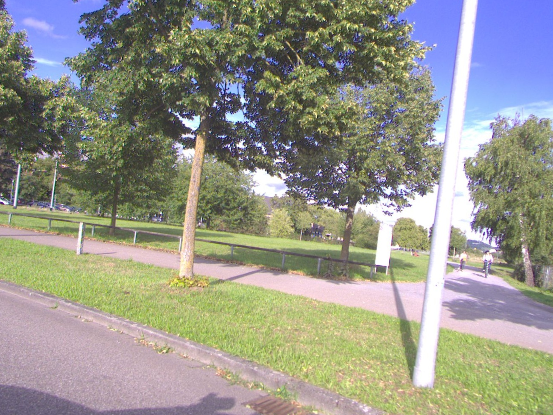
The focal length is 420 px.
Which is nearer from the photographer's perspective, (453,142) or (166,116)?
(453,142)

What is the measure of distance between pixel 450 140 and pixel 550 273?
104ft

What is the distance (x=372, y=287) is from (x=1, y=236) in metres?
13.0

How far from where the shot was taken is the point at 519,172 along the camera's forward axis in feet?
92.2

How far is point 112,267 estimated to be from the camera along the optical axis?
35.4ft

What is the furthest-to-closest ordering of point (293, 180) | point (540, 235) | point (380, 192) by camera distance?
point (540, 235) > point (293, 180) > point (380, 192)

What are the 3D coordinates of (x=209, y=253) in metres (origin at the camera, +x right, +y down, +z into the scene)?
(-2.65, 1.76, 16.31)

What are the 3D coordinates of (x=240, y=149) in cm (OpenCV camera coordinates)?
(-87, -134, 1021)

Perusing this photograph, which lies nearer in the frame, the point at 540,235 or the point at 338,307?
the point at 338,307

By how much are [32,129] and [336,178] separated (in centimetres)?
1107

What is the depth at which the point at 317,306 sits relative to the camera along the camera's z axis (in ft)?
28.7

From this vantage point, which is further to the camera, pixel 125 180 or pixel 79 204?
pixel 79 204

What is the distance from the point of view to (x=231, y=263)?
15.1 meters

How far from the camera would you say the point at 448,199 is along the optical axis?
14.8 feet

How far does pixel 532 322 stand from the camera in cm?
977

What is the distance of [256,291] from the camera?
9139mm

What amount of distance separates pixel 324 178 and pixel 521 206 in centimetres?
2062

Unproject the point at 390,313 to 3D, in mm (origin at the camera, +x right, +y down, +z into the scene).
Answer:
(2419, 2174, 8853)

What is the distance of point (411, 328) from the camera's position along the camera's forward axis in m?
7.57

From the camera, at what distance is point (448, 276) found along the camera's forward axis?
4503mm

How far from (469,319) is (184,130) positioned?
24.7 ft

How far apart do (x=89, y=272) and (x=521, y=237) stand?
1160 inches

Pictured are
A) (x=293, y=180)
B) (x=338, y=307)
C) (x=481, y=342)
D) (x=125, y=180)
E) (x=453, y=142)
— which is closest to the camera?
(x=453, y=142)
